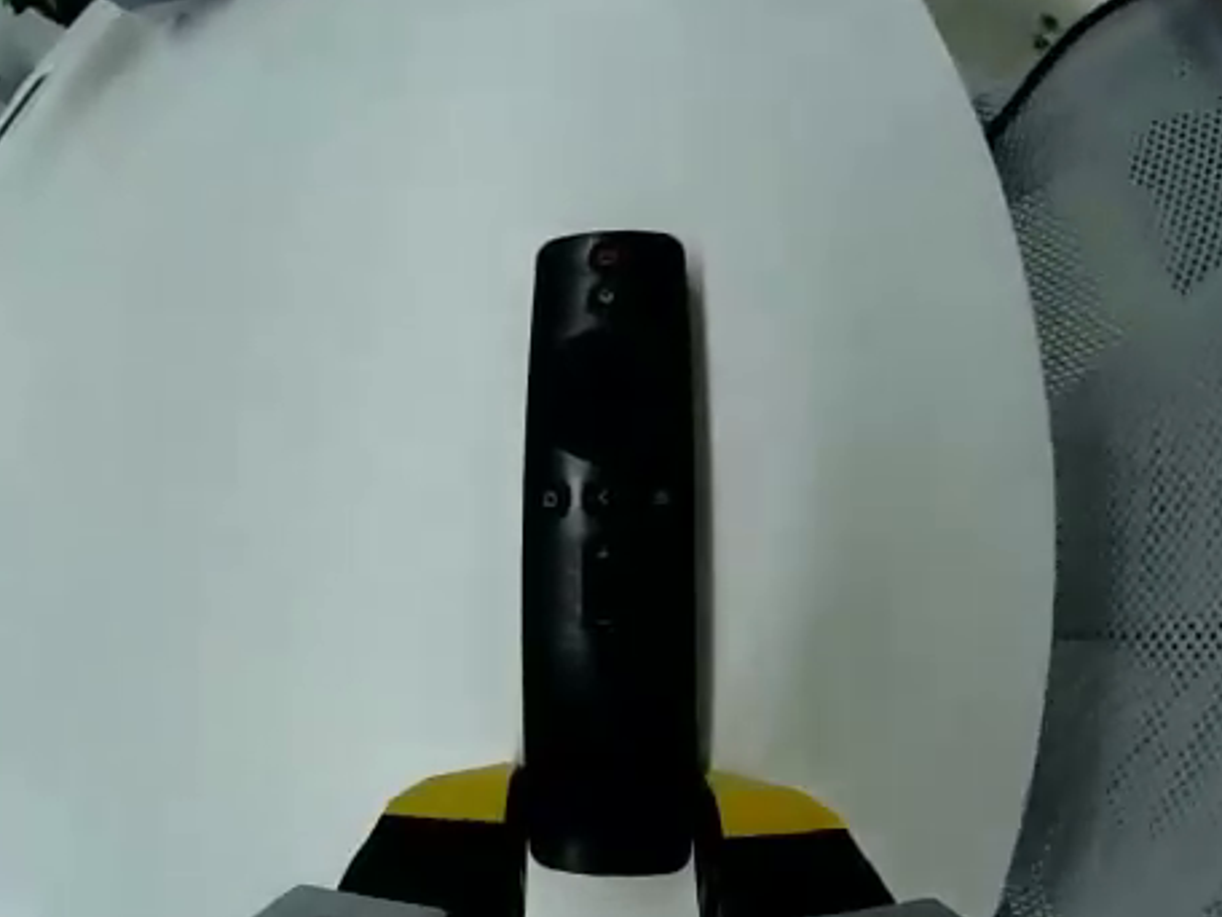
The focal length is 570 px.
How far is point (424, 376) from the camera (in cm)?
14.6
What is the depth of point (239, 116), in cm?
17.6
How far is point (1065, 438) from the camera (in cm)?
14.4
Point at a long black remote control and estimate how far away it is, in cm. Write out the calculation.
Location: (606, 534)
Opposite edges: (523, 553), (695, 553)
Size in the image = 695 − 523 = 172 px
Physical size ≈ 3.5 cm
Distance from the camera = focal length × physical size / size in the image = 570 × 3.5 / 172 = 11.6 cm
